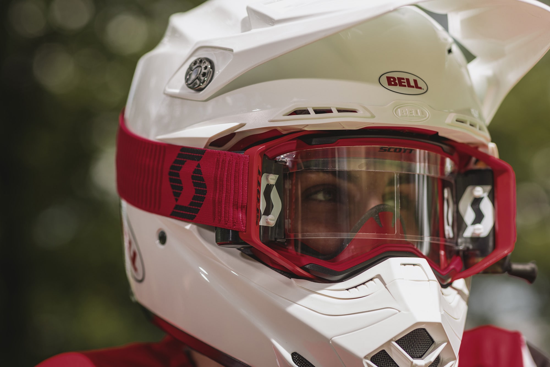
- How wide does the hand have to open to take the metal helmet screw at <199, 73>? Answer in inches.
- roughly 0.8 inches
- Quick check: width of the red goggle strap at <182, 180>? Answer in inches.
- roughly 1.7 inches
